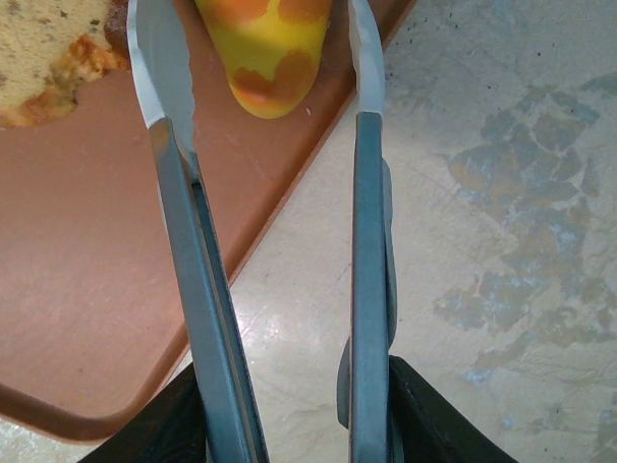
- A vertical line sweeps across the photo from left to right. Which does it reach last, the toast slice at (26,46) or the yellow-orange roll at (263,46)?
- The yellow-orange roll
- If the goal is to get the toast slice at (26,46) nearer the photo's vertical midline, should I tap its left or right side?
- Left
